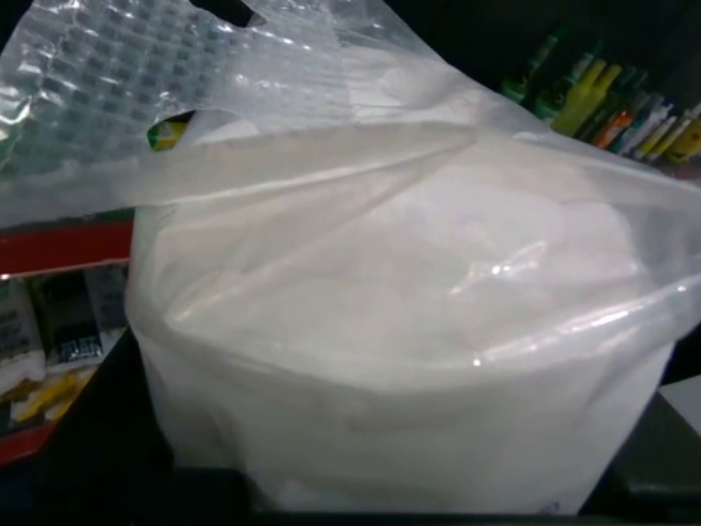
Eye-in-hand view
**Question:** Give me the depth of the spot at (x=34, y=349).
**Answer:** 0.619 meters.

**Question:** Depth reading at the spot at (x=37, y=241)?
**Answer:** 0.375 meters.

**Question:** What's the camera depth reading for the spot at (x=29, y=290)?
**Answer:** 0.660 meters.

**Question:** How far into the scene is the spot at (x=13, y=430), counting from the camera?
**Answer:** 0.626 meters.

